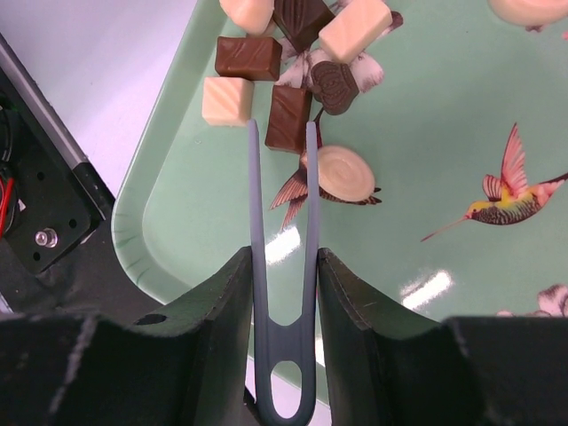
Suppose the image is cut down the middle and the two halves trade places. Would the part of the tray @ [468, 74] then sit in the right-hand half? no
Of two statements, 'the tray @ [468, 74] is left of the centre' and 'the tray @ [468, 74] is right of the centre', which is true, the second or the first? the second
